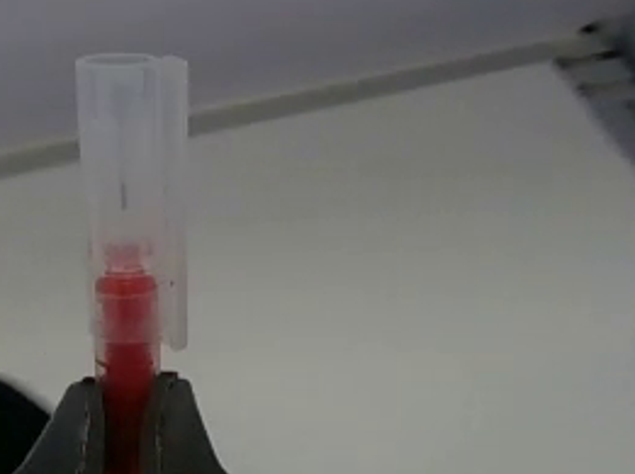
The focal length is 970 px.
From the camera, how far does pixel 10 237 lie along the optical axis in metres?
0.53

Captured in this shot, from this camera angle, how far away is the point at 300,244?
1.740 ft

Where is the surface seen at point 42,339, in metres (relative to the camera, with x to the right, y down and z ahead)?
(-0.142, 0.053, 0.481)

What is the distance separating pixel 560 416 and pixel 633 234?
127 millimetres

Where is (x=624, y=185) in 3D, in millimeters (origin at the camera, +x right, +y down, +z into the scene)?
(166, -27, 562)

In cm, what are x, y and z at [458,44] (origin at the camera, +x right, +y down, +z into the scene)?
(9.1, -12.7, 66.9)

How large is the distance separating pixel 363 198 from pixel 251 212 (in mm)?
64

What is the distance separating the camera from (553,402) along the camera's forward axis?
18.11 inches

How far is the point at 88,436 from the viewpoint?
0.12 meters

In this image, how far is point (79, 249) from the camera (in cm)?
52.7

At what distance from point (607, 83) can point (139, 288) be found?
1.852 feet

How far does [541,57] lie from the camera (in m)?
0.66

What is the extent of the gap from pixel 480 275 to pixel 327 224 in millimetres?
87

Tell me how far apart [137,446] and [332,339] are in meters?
0.37

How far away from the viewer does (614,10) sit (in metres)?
0.69

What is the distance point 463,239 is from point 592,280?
6.8 cm

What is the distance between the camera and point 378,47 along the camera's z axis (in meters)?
0.65

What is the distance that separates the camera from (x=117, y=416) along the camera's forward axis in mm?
128
